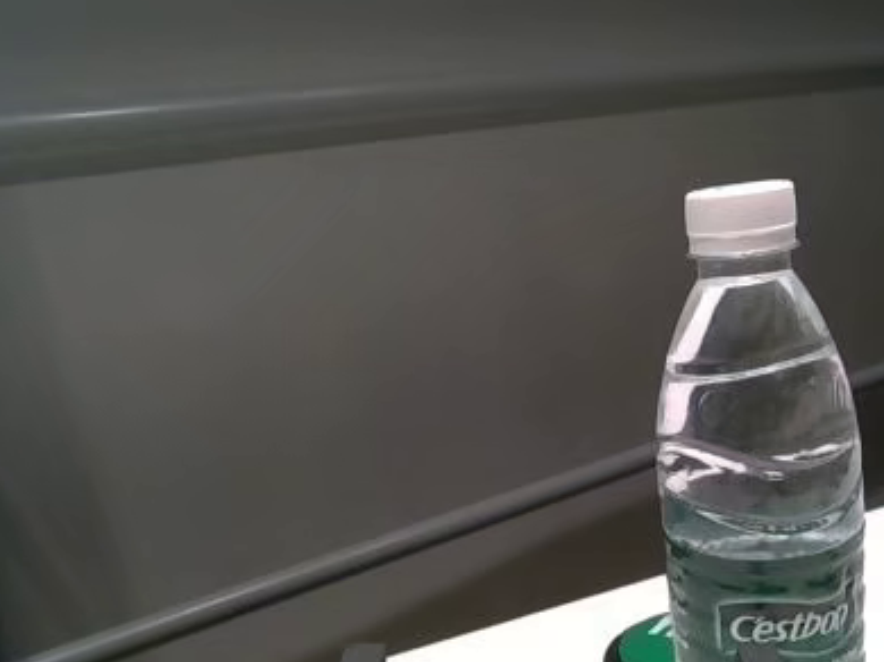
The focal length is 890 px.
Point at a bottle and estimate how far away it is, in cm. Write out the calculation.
Pixel: (760, 481)
Edge pixels: (665, 527), (862, 517)
Size in pixels = sqrt((862 - 665)**2 + (527 - 517)**2) = 197 px
Actual size ~ 5.9 cm
Depth = focal length * actual size / size in pixels = 890 * 5.9 / 197 = 26.7 cm
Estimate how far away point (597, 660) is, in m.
0.447
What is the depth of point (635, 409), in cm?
106.5
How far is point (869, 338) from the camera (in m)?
1.249
